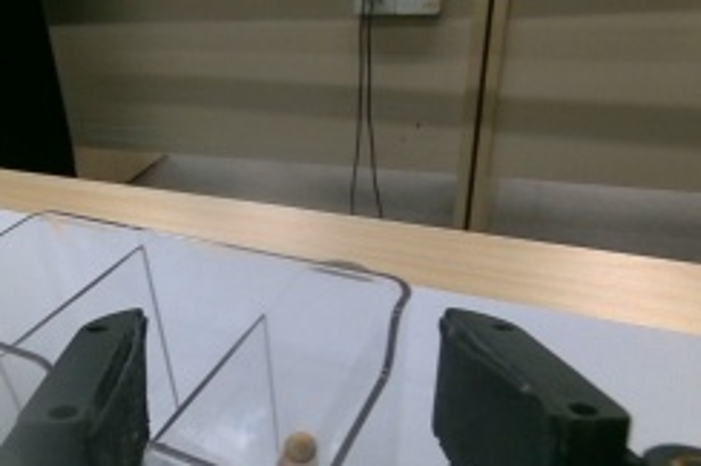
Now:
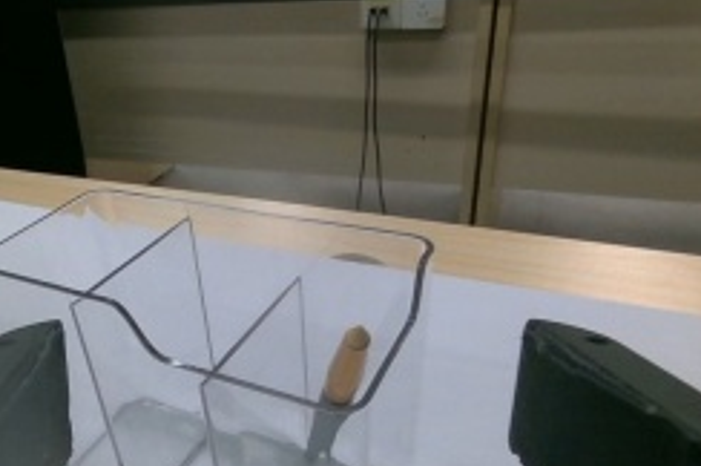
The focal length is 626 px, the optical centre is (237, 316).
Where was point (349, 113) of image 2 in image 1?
[342, 101]
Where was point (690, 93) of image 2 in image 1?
[691, 80]
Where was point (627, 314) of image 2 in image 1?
[628, 335]
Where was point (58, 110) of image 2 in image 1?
[45, 99]
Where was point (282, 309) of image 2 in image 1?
[244, 353]
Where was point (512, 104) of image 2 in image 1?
[509, 92]
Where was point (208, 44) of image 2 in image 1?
[198, 30]
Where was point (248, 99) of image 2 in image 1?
[240, 86]
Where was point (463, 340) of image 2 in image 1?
hidden
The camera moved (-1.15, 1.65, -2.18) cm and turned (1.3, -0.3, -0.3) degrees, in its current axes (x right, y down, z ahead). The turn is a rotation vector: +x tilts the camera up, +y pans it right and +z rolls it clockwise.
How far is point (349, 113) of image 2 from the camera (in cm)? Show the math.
Same point in image 1: (342, 101)
Lens distortion: small
Without the rotation = (342, 101) rotated by (-1.3, 0.3, 0.3) degrees = (346, 117)
Parallax in y = 117 − 113 = 4 px, too small to triangulate
Depth ≈ 146.1 cm
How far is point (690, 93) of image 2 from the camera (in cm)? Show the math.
Same point in image 1: (691, 80)
Lens distortion: small
Without the rotation = (691, 80) rotated by (-1.3, 0.3, 0.3) degrees = (693, 98)
Parallax in y = 98 − 93 = 5 px, too small to triangulate
Depth ≈ 115.5 cm
